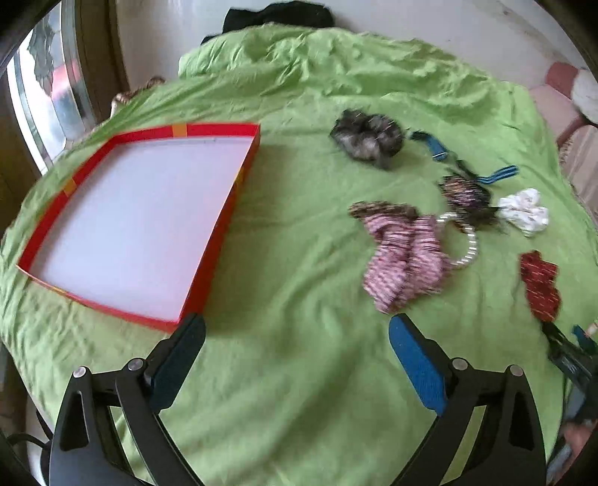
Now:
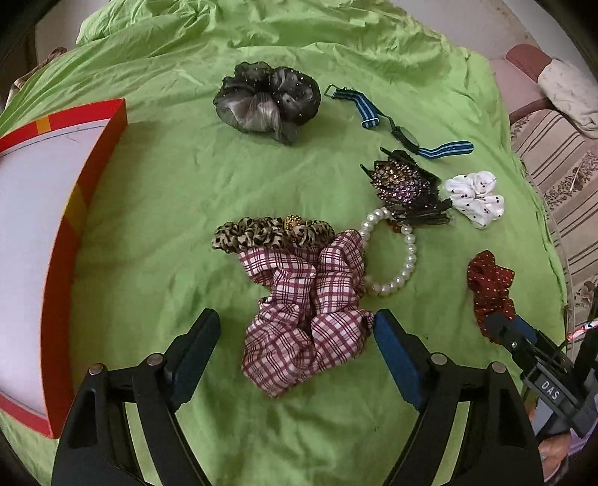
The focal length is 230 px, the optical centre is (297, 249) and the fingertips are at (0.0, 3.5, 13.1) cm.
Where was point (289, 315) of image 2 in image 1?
[397, 250]
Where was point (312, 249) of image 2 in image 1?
[410, 220]
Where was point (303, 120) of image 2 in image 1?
[392, 153]
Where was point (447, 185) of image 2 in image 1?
[501, 202]
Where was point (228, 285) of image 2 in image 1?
[354, 244]
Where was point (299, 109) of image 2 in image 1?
[391, 144]
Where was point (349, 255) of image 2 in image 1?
[432, 227]
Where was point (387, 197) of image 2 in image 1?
[454, 203]
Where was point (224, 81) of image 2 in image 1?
[337, 122]
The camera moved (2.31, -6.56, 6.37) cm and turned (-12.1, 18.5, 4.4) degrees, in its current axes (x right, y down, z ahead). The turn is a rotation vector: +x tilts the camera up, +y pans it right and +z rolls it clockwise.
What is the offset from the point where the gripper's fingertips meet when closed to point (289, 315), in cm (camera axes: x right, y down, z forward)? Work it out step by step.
Match in image 1: (397, 250)
Lens distortion: small
With the camera's turn undone = (397, 250) rotated by (12.1, -18.5, -4.4) degrees = (316, 198)
Shift in y = 198 - 315 = -117 px
Pixels from centre = 198 - 249 = -51 px
Depth = (focal length × move down - pixels from centre × move ahead) / shift = (230 × (-6.56) - (-51) × 6.37) / (-117) = (-1508.8 - (-324.87)) / (-117) = -1183.93 / (-117) = 10.1 cm
Right of the camera = (x - centre x) × depth / focal length = (289 - 297) × 10.1 / 230 = -0.4 cm
Down from the camera = (y - centre y) × depth / focal length = (315 - 249) × 10.1 / 230 = 2.9 cm
Offset = (right, down, depth) - fingertips = (-0.4, 2.9, 10.1) - (0.0, 3.5, 13.1) = (-0.4, -0.6, -3.0) cm
Between the fingers? maybe
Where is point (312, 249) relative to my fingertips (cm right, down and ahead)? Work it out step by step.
Match in image 1: (410, 220)
Lens distortion: small
With the camera's turn undone = (410, 220) rotated by (12.1, -18.5, -4.4) degrees = (327, 168)
Shift in y = 168 - 249 = -81 px
Pixels from centre = 168 - 249 = -81 px
Depth = (focal length × move down - pixels from centre × move ahead) / shift = (230 × (-6.56) - (-81) × 6.37) / (-81) = (-1508.8 - (-515.97)) / (-81) = -992.83 / (-81) = 12.3 cm
Right of the camera = (x - centre x) × depth / focal length = (312 - 297) × 12.3 / 230 = 0.8 cm
Down from the camera = (y - centre y) × depth / focal length = (249 - 249) × 12.3 / 230 = 0.0 cm
Offset = (right, down, depth) - fingertips = (0.8, 0.0, 12.3) - (0.0, 3.5, 13.1) = (0.8, -3.5, -0.8) cm
Between the fingers? no
